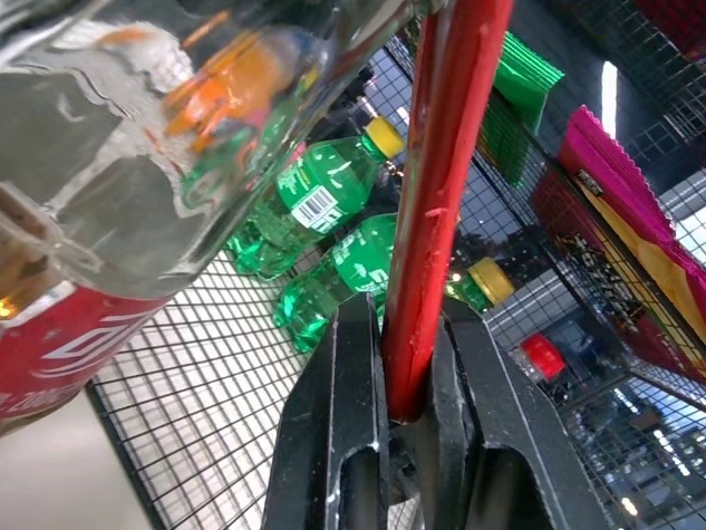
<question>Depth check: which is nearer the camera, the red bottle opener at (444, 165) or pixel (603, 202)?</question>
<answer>the red bottle opener at (444, 165)</answer>
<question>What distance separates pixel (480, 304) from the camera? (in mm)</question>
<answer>326 millimetres</answer>
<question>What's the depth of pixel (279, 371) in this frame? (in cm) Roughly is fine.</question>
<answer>32 centimetres</answer>
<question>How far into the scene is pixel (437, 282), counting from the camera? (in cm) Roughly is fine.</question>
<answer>6 centimetres</answer>
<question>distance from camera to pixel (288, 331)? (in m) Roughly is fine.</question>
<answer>0.37 metres</answer>
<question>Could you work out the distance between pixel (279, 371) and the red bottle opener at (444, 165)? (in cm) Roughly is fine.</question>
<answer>29 centimetres</answer>
